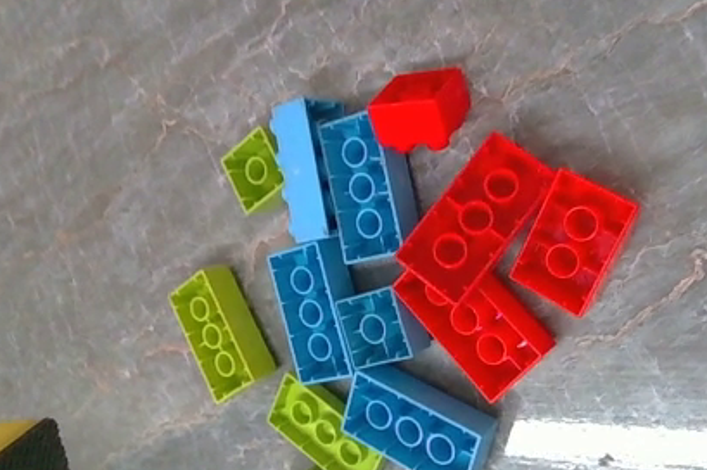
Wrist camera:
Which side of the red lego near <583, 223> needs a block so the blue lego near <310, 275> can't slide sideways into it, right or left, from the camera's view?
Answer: left
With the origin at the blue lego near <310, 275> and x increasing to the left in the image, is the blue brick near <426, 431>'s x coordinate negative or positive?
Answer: negative
